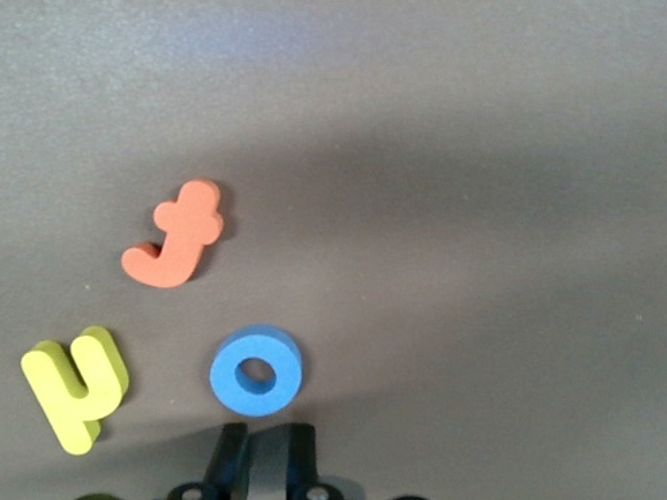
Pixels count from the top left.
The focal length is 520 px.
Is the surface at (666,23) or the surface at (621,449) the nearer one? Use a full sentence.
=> Checking the surface at (666,23) against the surface at (621,449), the one with less depth is the surface at (666,23).
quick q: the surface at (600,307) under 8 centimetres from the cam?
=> No.
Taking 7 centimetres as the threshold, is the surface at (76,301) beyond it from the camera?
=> Yes.
